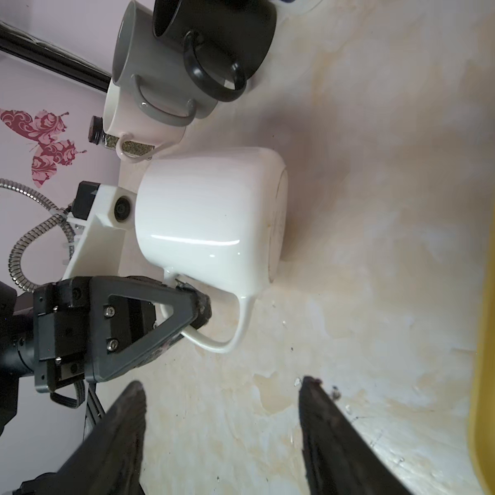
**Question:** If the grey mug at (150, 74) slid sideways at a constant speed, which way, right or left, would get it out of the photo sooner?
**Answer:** Left

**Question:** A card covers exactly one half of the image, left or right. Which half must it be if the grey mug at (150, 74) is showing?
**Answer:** Right

